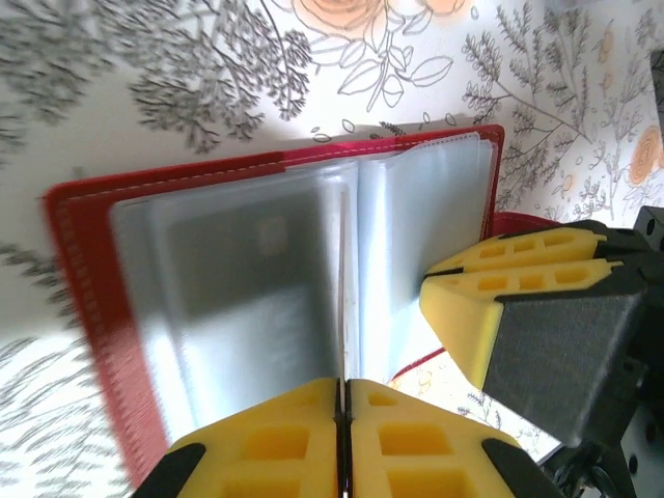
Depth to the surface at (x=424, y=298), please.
It's about 6.2 inches away.
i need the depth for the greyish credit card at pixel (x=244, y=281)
Maybe 4.6 inches.
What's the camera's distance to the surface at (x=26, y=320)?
Close to 3.7 inches.
